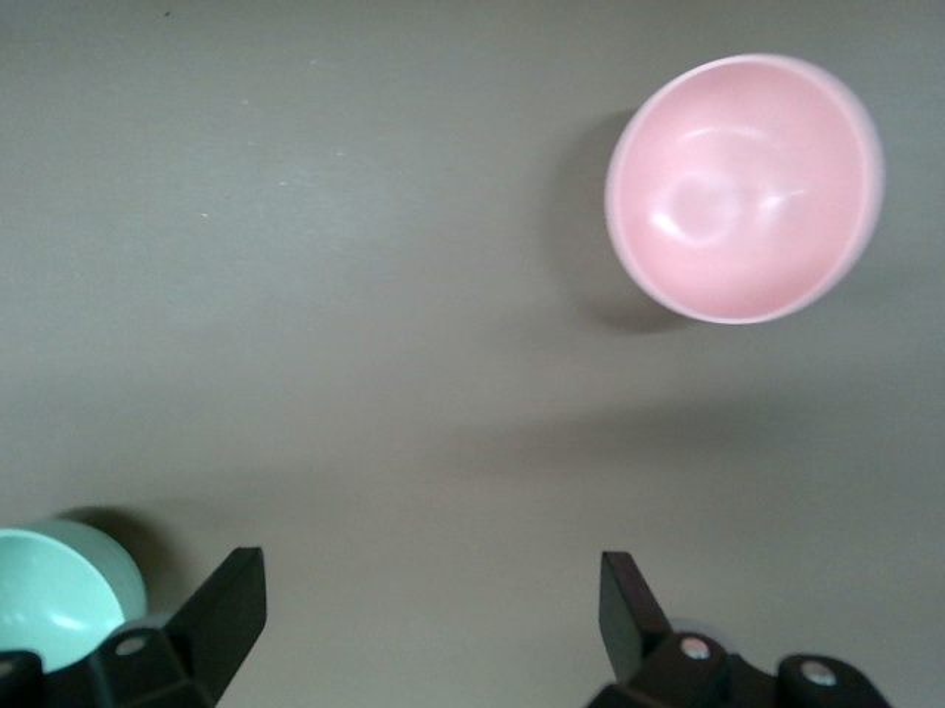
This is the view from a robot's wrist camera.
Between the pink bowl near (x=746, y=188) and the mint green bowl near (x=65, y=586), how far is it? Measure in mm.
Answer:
545 millimetres or so.
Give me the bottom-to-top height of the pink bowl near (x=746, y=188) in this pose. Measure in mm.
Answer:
It's 52 millimetres tall.
